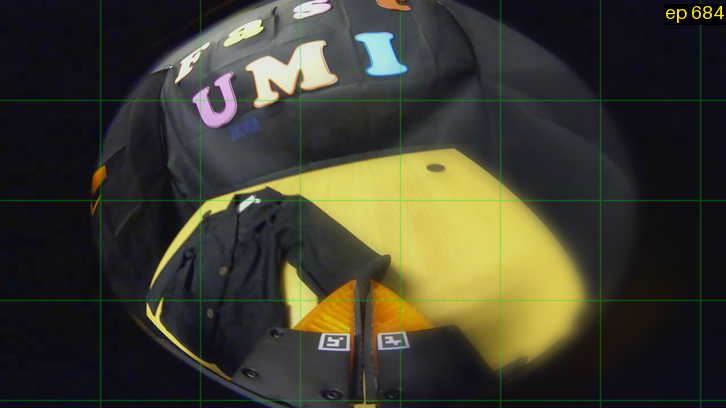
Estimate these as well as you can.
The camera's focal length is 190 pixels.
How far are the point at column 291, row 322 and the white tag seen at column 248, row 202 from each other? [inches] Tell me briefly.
About 19.8 in apart.

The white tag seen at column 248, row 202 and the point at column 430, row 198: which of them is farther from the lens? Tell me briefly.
Probably the white tag seen at column 248, row 202.

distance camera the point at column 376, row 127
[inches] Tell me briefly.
About 27.2 in.

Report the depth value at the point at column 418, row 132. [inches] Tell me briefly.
It's about 27.8 in away.

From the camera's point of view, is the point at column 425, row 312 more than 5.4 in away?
yes

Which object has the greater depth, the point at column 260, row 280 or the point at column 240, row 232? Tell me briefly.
It would be the point at column 240, row 232.

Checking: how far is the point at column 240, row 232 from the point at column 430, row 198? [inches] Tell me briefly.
Roughly 18.4 in in a straight line.

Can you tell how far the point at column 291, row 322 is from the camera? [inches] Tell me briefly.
8.3 in, roughly.

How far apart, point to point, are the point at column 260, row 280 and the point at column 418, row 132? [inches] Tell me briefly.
The distance is about 32.6 in.

